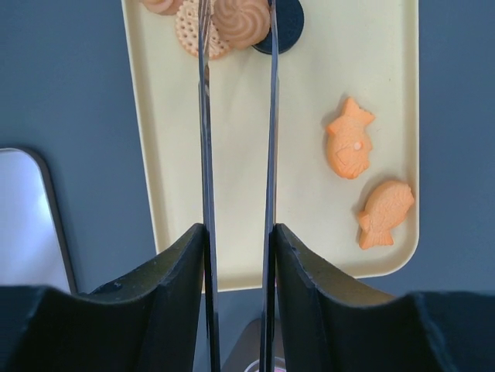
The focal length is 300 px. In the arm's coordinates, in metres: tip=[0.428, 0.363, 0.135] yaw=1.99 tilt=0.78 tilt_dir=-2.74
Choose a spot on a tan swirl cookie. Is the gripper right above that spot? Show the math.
Tan swirl cookie: pixel (241, 19)
Going straight down, the gripper lands at: (238, 200)
Offset right in the picture ≈ 0.001 m
Offset up in the picture ≈ 0.134 m
Picture right, in the arm's axes = (cos(yaw), sin(yaw)) = (cos(1.99), sin(1.99)) = (-0.407, 0.913)
Picture up, in the arm's axes = (-sin(yaw), cos(yaw)) = (-0.913, -0.407)
Move = offset right × picture right + offset up × picture up = 0.001 × (-0.407, 0.913) + 0.134 × (-0.913, -0.407) = (-0.123, -0.054) m
New position = tip + move = (0.428, 0.363) + (-0.123, -0.054) = (0.305, 0.309) m
Distance to move = √((-0.123)² + (-0.054)²) = 0.134 m
Lined up (within 0.02 m)? 0.134 ≥ 0.02, so no
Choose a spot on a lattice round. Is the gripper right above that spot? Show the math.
Lattice round: pixel (188, 35)
Going straight down, the gripper lands at: (238, 200)
Offset right in the picture ≈ -0.039 m
Offset up in the picture ≈ 0.127 m
Picture right, in the arm's axes = (cos(yaw), sin(yaw)) = (cos(1.99), sin(1.99)) = (-0.407, 0.913)
Picture up, in the arm's axes = (-sin(yaw), cos(yaw)) = (-0.913, -0.407)
Move = offset right × picture right + offset up × picture up = -0.039 × (-0.407, 0.913) + 0.127 × (-0.913, -0.407) = (-0.100, -0.087) m
New position = tip + move = (0.428, 0.363) + (-0.100, -0.087) = (0.328, 0.276) m
Distance to move = √((-0.100)² + (-0.087)²) = 0.133 m
Lined up (within 0.02 m)? 0.133 ≥ 0.02, so no
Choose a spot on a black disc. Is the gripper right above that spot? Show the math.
Black disc: pixel (288, 23)
Going straight down, the gripper lands at: (238, 200)
Offset right in the picture ≈ 0.036 m
Offset up in the picture ≈ 0.137 m
Picture right, in the arm's axes = (cos(yaw), sin(yaw)) = (cos(1.99), sin(1.99)) = (-0.407, 0.913)
Picture up, in the arm's axes = (-sin(yaw), cos(yaw)) = (-0.913, -0.407)
Move = offset right × picture right + offset up × picture up = 0.036 × (-0.407, 0.913) + 0.137 × (-0.913, -0.407) = (-0.140, -0.023) m
New position = tip + move = (0.428, 0.363) + (-0.140, -0.023) = (0.288, 0.340) m
Distance to move = √((-0.140)² + (-0.023)²) = 0.142 m
Lined up (within 0.02 m)? 0.142 ≥ 0.02, so no
